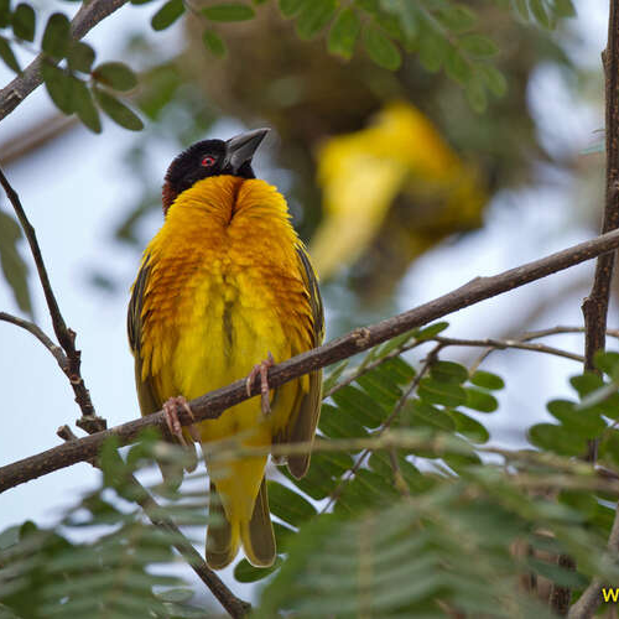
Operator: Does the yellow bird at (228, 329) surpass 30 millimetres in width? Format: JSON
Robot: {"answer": true}
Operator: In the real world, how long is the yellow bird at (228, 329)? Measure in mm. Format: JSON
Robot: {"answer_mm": 176}
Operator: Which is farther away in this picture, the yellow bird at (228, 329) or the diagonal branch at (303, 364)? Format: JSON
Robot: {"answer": "yellow bird"}
